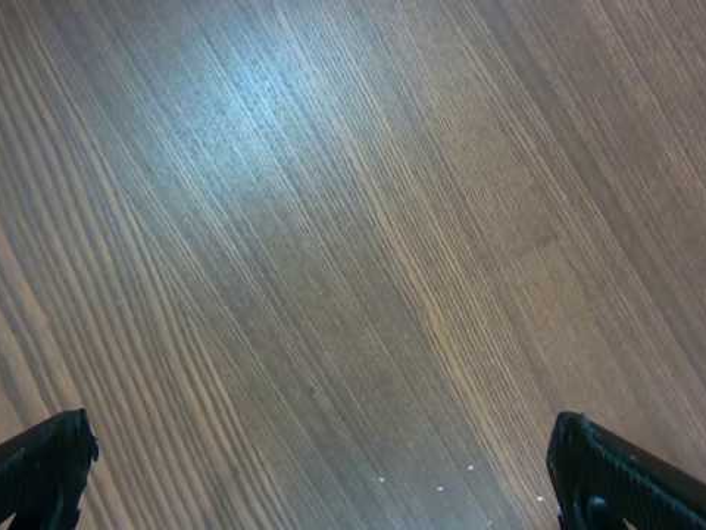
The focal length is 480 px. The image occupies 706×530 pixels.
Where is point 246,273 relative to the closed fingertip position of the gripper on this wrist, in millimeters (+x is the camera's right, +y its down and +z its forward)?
(-56, -29, 185)

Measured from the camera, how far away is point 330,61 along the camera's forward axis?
0.289 metres

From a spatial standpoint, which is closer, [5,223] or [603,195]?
[5,223]

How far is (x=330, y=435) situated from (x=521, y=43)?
26.9 cm

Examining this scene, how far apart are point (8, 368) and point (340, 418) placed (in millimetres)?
196

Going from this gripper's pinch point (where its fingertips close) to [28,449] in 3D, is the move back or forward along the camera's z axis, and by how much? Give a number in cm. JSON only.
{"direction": "back", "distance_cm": 2.3}

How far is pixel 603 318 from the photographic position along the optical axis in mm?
309

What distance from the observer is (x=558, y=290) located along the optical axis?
0.306 meters

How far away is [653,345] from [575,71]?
0.180m

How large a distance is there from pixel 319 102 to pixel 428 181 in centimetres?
8.2

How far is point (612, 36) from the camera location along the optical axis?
313 mm

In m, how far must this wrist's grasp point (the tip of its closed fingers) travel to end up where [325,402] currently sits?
0.197

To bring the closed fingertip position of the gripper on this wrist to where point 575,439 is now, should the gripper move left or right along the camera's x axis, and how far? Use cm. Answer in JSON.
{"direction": "right", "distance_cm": 4.7}

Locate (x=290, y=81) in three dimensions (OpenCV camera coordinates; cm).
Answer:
(-3.8, -11.0, 28.5)

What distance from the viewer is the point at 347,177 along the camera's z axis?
28.9cm

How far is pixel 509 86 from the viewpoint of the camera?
0.996 ft

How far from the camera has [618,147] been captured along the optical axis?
12.30 inches

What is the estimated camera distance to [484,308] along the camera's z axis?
0.299 m

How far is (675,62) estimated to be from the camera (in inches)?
12.54

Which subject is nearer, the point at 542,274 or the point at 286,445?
the point at 286,445

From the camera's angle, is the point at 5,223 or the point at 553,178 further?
the point at 553,178

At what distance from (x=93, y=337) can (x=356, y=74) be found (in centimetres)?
22.2

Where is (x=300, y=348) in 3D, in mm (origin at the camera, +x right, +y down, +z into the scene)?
(-32, 50, 284)

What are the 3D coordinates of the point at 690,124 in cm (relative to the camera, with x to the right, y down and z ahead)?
(21.7, -9.0, 31.9)

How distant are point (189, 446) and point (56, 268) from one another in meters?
0.130
